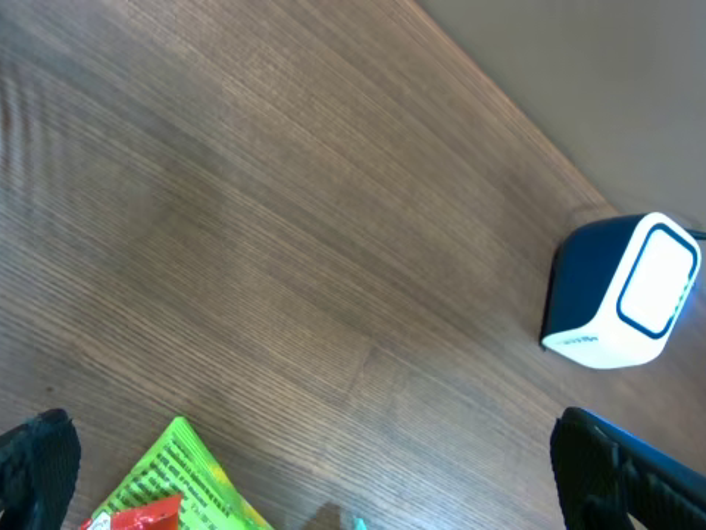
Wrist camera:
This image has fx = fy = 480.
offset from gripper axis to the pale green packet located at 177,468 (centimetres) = left: 6.8, down: 11.8
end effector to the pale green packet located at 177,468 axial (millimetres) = 94
